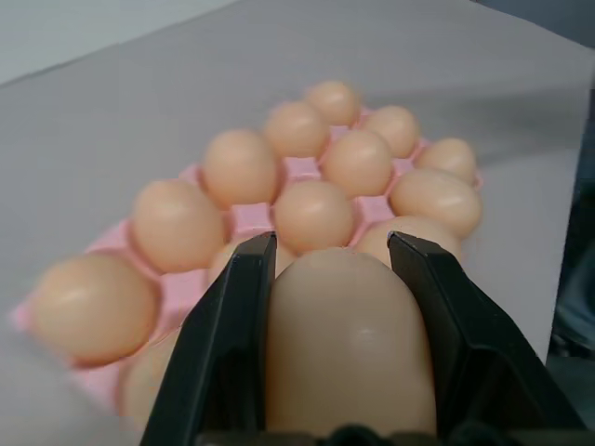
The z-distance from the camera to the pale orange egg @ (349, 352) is 6.8 cm.
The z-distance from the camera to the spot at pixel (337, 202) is 17.8 cm.
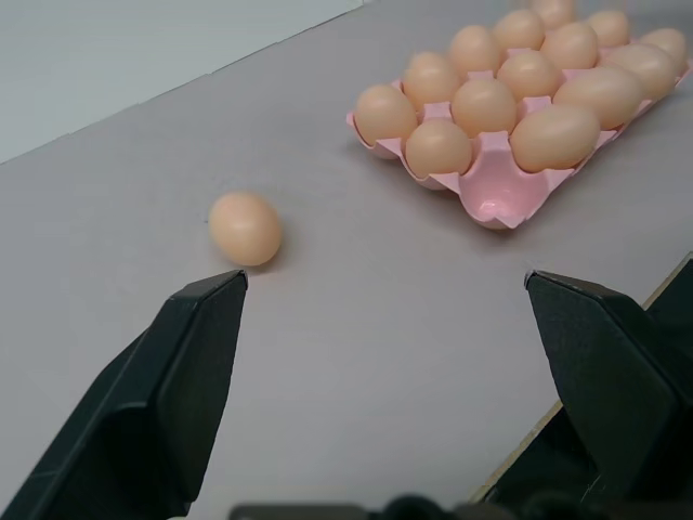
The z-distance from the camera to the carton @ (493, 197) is 26.1 cm.
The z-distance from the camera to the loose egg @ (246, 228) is 22.5 cm.
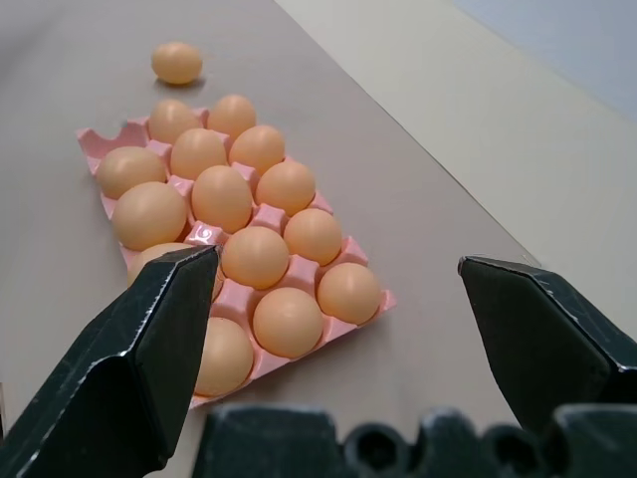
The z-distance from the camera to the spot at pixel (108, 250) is 27.7 cm.
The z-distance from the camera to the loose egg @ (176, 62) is 38.8 cm.
